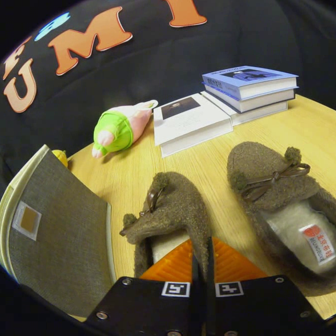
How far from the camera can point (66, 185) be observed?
8.35 inches

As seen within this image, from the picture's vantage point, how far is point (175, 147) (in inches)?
13.14

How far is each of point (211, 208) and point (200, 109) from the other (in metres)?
0.288

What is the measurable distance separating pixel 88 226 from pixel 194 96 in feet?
1.598

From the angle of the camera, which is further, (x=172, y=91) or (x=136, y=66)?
(x=172, y=91)

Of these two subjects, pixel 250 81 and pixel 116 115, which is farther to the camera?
pixel 116 115

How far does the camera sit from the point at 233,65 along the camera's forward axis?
0.548m

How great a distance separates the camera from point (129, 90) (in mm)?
613

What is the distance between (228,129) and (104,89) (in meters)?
0.565

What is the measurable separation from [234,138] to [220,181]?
0.119 m

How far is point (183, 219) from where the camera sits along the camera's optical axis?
138mm

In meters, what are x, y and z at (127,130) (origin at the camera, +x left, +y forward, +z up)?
(0.104, 0.399, 0.105)

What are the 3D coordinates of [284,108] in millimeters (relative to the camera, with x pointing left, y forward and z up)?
(-259, 291, 165)

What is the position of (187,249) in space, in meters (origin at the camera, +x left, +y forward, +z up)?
(-0.012, 0.117, -0.075)

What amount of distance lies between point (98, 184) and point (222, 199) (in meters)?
0.308

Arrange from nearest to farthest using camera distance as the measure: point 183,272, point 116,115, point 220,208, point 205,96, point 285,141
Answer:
point 183,272 → point 220,208 → point 285,141 → point 116,115 → point 205,96

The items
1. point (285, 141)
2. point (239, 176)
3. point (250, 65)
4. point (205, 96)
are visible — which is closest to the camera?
point (239, 176)

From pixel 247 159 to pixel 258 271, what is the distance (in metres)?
0.125

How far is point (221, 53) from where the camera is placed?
20.12 inches

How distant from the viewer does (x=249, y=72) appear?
0.320 meters

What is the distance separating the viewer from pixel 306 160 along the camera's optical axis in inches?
7.18

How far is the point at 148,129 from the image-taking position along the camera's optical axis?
50.2cm

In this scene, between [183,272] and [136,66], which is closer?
[183,272]
